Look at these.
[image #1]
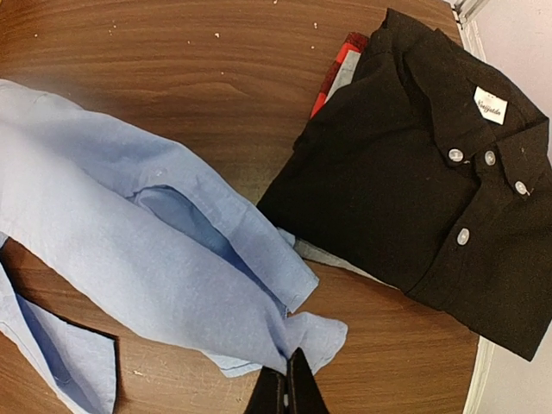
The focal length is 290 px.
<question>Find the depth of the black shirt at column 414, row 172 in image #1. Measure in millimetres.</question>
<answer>Depth: 192mm.</answer>
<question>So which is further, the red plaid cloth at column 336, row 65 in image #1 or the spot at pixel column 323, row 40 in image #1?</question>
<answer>The spot at pixel column 323, row 40 in image #1, by depth.</answer>
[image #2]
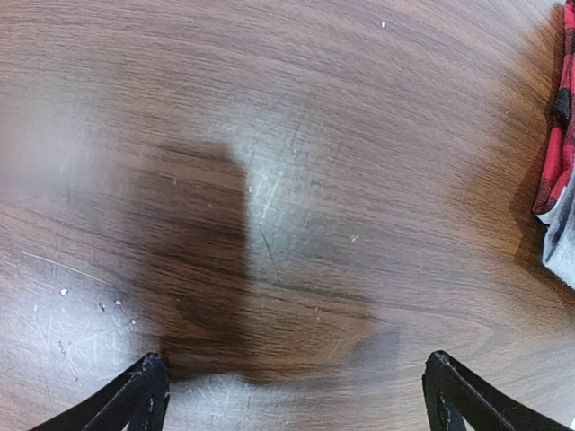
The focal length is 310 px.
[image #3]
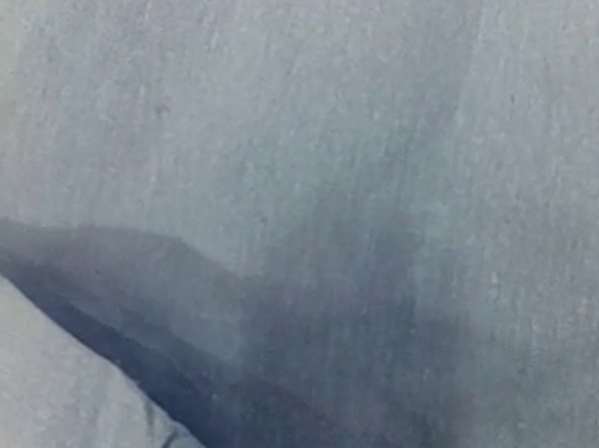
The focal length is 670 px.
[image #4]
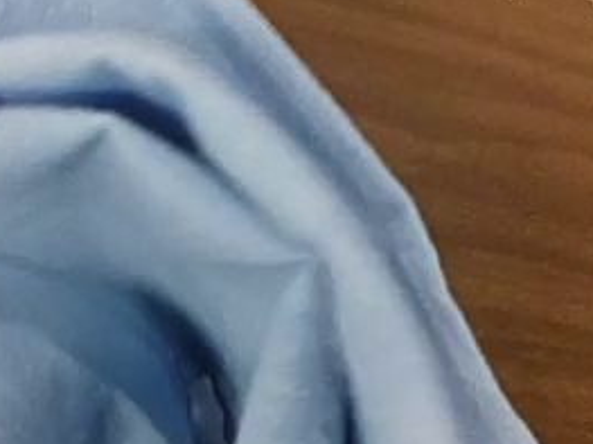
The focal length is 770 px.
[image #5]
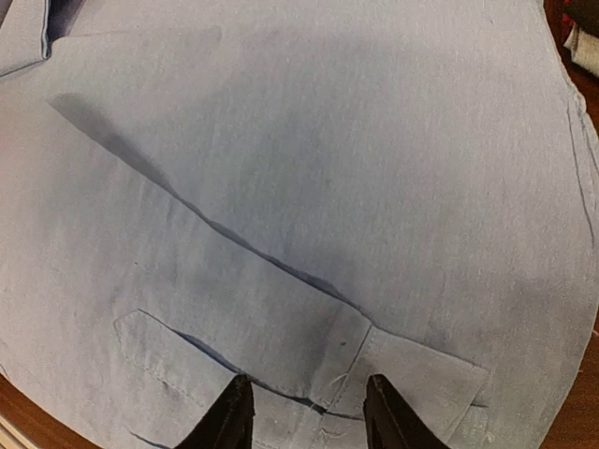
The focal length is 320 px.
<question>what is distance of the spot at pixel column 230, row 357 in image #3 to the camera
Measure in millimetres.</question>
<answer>Close to 125mm.</answer>
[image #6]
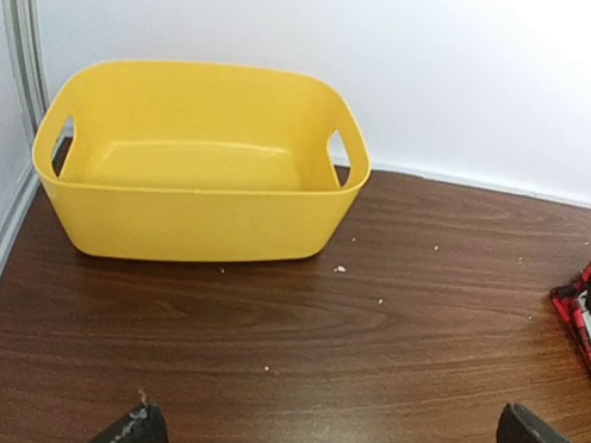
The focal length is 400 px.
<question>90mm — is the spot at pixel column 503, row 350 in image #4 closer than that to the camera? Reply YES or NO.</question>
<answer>NO</answer>
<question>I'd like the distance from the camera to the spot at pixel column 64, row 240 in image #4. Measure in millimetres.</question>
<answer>Looks like 150mm.</answer>
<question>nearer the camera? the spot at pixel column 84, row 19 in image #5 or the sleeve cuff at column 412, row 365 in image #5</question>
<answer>the sleeve cuff at column 412, row 365 in image #5</answer>
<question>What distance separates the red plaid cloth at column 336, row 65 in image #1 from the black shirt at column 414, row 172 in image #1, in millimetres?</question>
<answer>roughly 132mm</answer>
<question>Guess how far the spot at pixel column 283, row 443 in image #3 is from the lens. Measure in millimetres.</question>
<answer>I'd say 121mm.</answer>
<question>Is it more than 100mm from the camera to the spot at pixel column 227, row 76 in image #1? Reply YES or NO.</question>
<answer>YES</answer>
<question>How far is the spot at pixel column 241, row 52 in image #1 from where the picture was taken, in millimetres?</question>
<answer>It's about 279mm away.</answer>
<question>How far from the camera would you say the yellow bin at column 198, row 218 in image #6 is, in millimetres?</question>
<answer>Somewhere near 327mm.</answer>
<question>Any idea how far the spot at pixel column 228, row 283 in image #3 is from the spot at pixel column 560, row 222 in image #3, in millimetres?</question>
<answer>Close to 63mm.</answer>
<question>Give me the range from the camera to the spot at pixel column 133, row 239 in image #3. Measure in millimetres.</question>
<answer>The spot at pixel column 133, row 239 in image #3 sits about 131mm away.</answer>
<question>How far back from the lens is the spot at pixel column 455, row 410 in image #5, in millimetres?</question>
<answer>Roughly 110mm from the viewpoint.</answer>
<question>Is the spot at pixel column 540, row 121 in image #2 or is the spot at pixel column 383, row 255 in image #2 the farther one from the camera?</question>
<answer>The spot at pixel column 540, row 121 in image #2 sits farther back.</answer>
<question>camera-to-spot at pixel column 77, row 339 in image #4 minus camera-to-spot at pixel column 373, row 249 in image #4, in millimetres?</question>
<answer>by 21mm</answer>
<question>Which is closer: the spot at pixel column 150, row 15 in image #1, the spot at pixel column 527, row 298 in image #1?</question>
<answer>The spot at pixel column 527, row 298 in image #1 is closest.</answer>
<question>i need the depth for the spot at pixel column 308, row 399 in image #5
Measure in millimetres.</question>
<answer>Looks like 119mm.</answer>
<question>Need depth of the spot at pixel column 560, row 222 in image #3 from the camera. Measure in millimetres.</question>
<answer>Roughly 115mm from the viewpoint.</answer>
